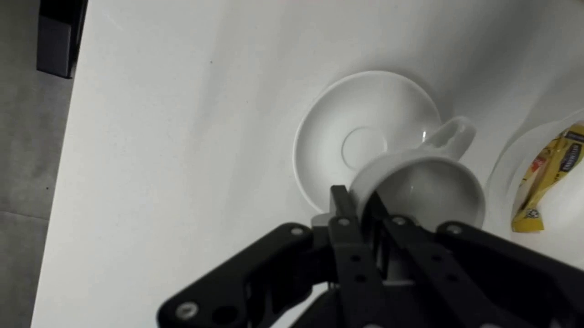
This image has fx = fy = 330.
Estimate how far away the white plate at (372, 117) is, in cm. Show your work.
True size ≈ 11.3 cm
Edges: (294, 172), (417, 84)
Size in the image = √((417 − 294)² + (172 − 84)²) = 151 px
Depth = focal length × true size / size in the image = 330 × 11.3 / 151 = 24.7 cm
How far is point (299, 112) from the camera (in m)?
0.253
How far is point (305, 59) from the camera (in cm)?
24.1
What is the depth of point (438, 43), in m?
0.255
